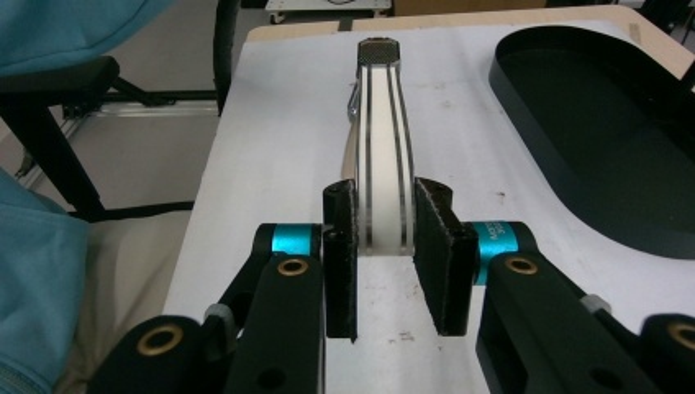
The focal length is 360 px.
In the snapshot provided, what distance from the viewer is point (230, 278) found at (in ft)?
0.843

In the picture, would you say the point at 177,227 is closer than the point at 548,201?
No

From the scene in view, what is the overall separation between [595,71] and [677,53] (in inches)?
6.37

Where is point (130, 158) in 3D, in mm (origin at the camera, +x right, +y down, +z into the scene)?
(-775, -140, 1267)

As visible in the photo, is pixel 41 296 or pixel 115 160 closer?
pixel 41 296

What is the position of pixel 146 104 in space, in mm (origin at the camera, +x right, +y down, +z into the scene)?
(-838, -391, 1482)

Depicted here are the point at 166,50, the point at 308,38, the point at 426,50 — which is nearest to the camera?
the point at 426,50

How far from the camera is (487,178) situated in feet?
1.009

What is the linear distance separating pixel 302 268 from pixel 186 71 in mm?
1861

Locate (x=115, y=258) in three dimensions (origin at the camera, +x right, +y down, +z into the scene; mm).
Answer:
(-281, 74, 430)

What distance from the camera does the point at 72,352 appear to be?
0.371 meters

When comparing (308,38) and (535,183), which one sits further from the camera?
(308,38)

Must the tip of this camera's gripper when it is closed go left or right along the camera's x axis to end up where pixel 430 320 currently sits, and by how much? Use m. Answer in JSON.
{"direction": "right", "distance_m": 0.045}

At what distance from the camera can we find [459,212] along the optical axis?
0.286 m

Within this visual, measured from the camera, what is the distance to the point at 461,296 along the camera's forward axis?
0.249 feet

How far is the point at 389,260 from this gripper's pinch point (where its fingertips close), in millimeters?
154

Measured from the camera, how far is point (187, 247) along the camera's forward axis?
27.6cm

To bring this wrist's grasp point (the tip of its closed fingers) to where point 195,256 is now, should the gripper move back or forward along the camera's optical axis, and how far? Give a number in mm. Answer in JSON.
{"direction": "forward", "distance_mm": 158}

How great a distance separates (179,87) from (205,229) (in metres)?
1.523

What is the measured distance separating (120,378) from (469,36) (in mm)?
525

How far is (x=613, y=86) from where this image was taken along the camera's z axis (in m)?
0.382

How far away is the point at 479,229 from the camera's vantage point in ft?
0.253

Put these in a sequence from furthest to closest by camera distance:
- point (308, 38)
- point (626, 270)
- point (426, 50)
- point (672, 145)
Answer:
point (308, 38) → point (426, 50) → point (672, 145) → point (626, 270)

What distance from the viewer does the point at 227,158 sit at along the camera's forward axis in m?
0.339

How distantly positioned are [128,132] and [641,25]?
5.013 feet

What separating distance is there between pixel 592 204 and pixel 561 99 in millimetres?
163

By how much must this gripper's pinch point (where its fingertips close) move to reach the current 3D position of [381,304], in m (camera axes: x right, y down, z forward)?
(0.014, 0.063, 0.126)
